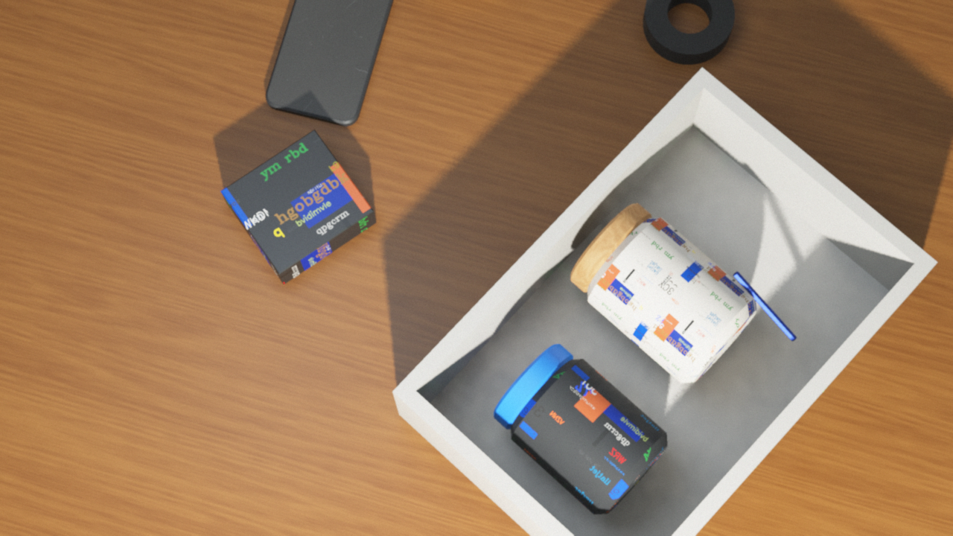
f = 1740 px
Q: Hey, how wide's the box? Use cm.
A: Approx. 7.8cm.
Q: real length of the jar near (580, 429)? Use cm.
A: Approx. 10.0cm.
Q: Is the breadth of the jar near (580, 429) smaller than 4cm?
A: No.
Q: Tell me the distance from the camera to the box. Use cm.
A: Approx. 118.5cm.
